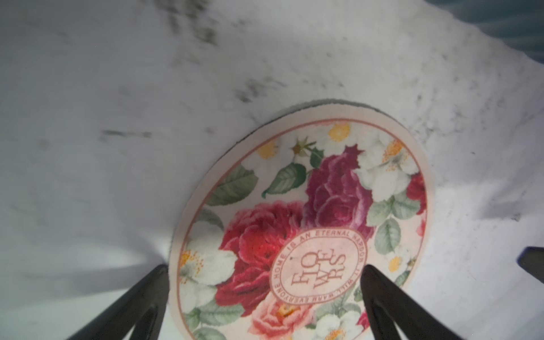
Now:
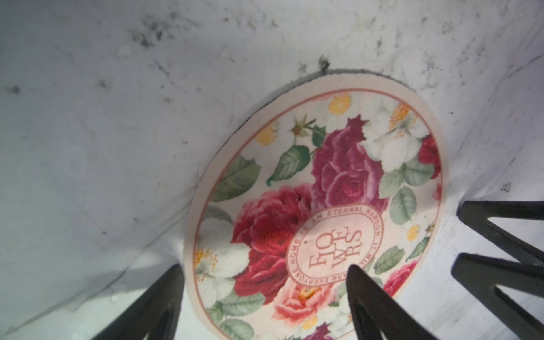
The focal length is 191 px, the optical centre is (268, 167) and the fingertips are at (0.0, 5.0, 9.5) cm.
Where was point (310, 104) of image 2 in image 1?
[312, 127]
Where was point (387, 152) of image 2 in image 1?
[378, 183]
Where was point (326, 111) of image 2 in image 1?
[326, 136]
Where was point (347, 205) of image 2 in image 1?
[335, 228]
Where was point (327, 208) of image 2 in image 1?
[316, 228]
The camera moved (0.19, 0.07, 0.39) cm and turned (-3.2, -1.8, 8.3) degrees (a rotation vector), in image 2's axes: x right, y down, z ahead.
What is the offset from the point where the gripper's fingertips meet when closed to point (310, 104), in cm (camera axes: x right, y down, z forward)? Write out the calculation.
Match in image 1: (312, 127)
Lens distortion: small
With the camera's turn undone = (312, 127) rotated by (3.2, 1.8, -8.3) degrees = (312, 109)
Disparity in y = 109 - 104 = 5 px, too small to triangulate
Estimated depth ≈ 9.0 cm
Right of the camera ≈ 2.0 cm
Down from the camera ≈ -2.8 cm
From the fingertips = (right, down, depth) - fingertips = (2.0, -2.8, 9.0) - (0.0, 5.0, 9.5) = (2.0, -7.8, -0.5) cm
Is that point where the fingertips would close? no
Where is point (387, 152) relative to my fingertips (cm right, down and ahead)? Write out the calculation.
Match in image 1: (378, 183)
Lens distortion: small
With the camera's turn undone = (378, 183) rotated by (3.2, 1.8, -8.3) degrees = (386, 156)
Disparity in y = 156 - 152 = 4 px, too small to triangulate
Estimated depth ≈ 11.2 cm
Right of the camera = (x - centre x) * depth / focal length = (387 - 268) * 11.2 / 191 = 7.0 cm
Down from the camera = (y - centre y) * depth / focal length = (152 - 167) * 11.2 / 191 = -0.9 cm
From the fingertips = (right, down, depth) - fingertips = (7.0, -0.9, 11.2) - (0.0, 5.0, 9.5) = (7.0, -5.9, 1.7) cm
Is that point where the fingertips would close? no
